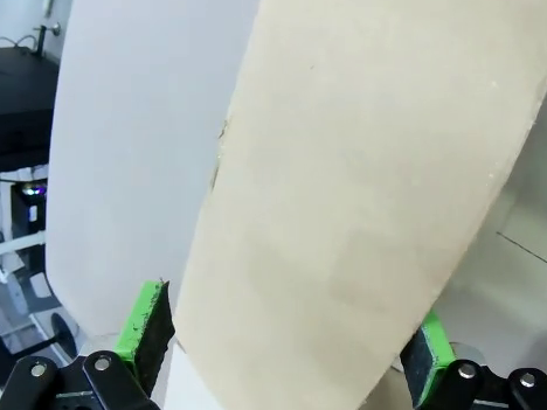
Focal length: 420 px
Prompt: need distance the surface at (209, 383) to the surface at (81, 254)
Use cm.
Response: 36.6 cm

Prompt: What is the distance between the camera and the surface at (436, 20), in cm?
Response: 11.4 cm

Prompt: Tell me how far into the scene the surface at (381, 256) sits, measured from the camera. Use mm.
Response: 142 mm

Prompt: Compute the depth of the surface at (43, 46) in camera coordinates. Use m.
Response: 1.998 m

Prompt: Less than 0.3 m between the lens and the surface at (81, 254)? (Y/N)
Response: N

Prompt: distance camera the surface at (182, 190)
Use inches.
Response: 14.7 in

